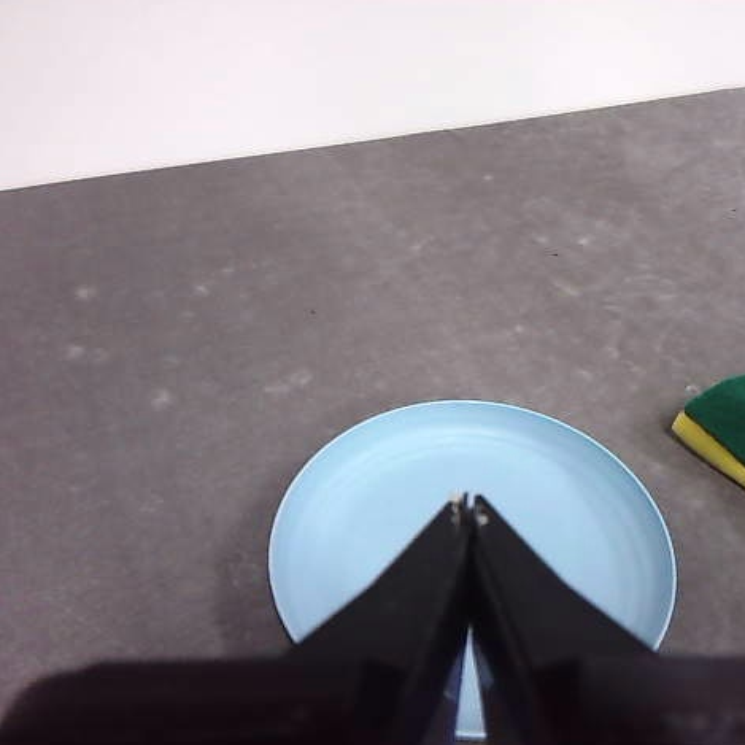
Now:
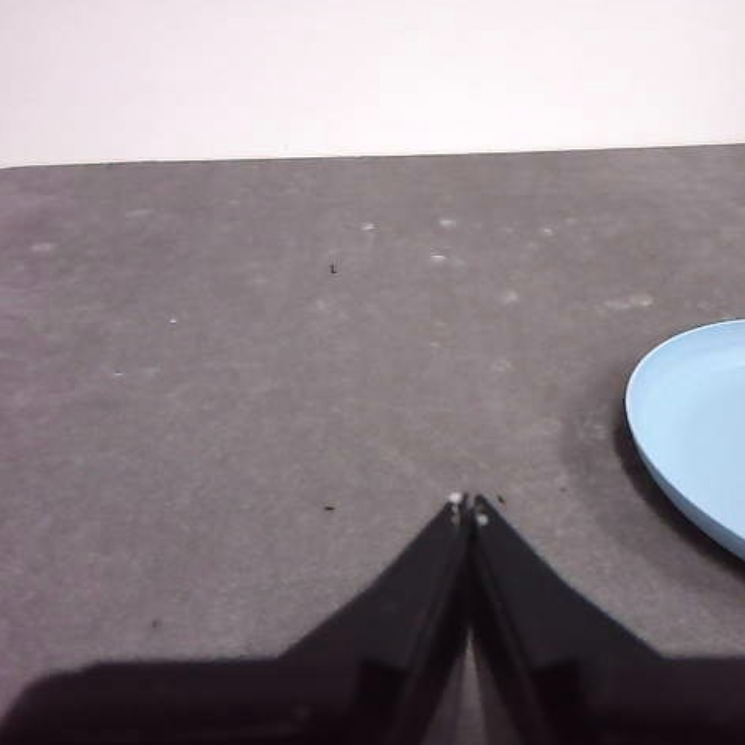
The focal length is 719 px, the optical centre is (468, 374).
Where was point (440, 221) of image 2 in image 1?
[77, 292]
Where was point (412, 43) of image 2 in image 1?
[7, 63]
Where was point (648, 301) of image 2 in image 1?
[307, 377]
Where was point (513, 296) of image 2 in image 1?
[165, 396]
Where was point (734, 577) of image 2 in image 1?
hidden
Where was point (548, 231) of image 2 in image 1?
[203, 289]
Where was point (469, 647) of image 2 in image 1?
on the gripper
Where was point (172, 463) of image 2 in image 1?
out of view
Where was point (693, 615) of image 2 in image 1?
out of view
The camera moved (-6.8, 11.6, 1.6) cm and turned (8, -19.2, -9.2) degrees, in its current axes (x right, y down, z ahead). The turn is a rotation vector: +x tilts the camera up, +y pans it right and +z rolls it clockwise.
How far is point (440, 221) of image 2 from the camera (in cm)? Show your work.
Match in image 1: (77, 292)
Lens distortion: small
With the camera's turn undone = (77, 292) rotated by (-8, 19.2, 9.2) degrees = (359, 360)
Disparity in y = 360 - 221 = 139 px
Pixels from centre = 360 - 374 = -14 px
Depth = (focal length · move down - pixels from centre · move ahead) / disparity = (719 · 11.6 - (-14) · 1.6) / 139 = (8340.4 - (-22.4)) / 139 = 8362.8 / 139 = 60.2 cm
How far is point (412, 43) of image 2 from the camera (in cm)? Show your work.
Match in image 1: (7, 63)
Lens distortion: small
With the camera's turn undone = (7, 63) rotated by (-8, 19.2, 9.2) degrees = (345, 167)
Disparity in y = 167 - 43 = 124 px
Pixels from centre = 167 - 374 = -207 px
Depth = (focal length · move down - pixels from centre · move ahead) / disparity = (719 · 11.6 - (-207) · 1.6) / 124 = (8340.4 - (-331.2)) / 124 = 8671.6 / 124 = 69.9 cm
